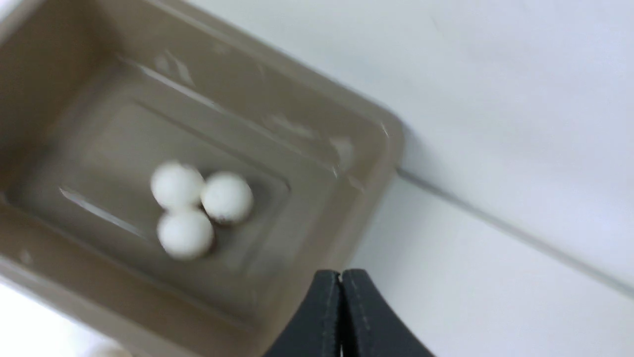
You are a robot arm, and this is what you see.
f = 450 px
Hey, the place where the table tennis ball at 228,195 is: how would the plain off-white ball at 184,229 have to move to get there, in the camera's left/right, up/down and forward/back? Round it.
right by 3 centimeters; up by 3 centimeters; forward by 1 centimeter
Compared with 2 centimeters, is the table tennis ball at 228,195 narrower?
no
